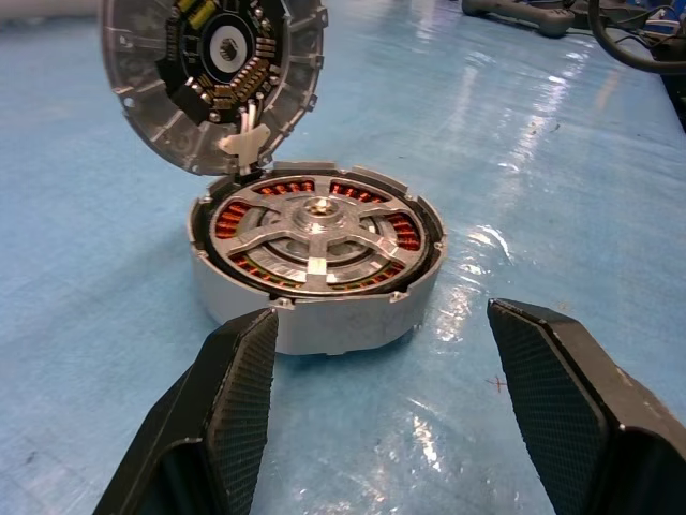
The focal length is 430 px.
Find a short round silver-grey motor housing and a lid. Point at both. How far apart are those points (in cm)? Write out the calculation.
Short round silver-grey motor housing: at (319, 241), depth ~ 14.9 cm
Lid: at (212, 77), depth ~ 15.4 cm
Offset in the image plane ~ 7.3 cm
Depth offset = 15.4 - 14.9 = 0.5 cm
Total distance = sqrt(offset in the image plane**2 + depth offset**2) = sqrt(7.3**2 + 0.5**2) = 7.3 cm
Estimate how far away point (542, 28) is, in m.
0.722
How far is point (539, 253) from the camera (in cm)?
21.9
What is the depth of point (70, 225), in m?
0.188
